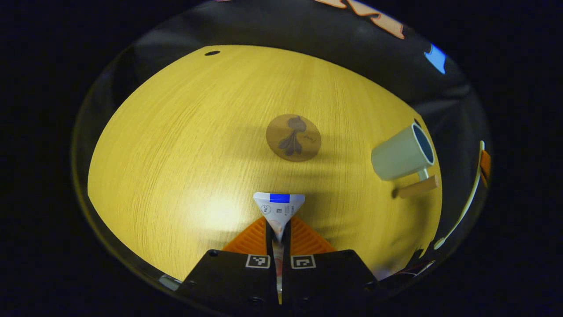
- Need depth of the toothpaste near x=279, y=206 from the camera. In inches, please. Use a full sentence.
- The camera is separated from the toothpaste near x=279, y=206 by 5 inches.
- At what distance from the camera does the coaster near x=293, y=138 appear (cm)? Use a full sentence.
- The camera is separated from the coaster near x=293, y=138 by 20 centimetres.
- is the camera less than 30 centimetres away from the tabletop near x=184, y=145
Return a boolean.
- True
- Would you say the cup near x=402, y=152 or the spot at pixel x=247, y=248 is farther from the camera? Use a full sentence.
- Of the pair the cup near x=402, y=152 and the spot at pixel x=247, y=248, the one farther out is the cup near x=402, y=152.
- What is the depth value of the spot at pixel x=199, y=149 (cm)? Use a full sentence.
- From where the picture was taken, the spot at pixel x=199, y=149 is about 17 centimetres away.
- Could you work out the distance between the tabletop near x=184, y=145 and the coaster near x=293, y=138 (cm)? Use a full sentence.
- The tabletop near x=184, y=145 and the coaster near x=293, y=138 sit about 16 centimetres from each other.
